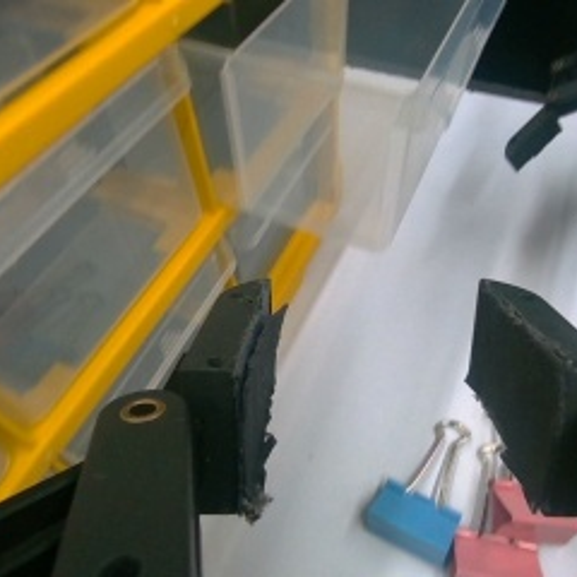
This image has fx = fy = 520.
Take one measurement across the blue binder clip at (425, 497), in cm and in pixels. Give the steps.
Real size ~ 7.7 cm
Opposite edges: (401, 547), (462, 424)
Size in pixels = sqrt((462 - 401)**2 + (547 - 424)**2) = 137 px
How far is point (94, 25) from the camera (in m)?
0.15
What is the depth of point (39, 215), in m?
0.14
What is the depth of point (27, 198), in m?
0.14
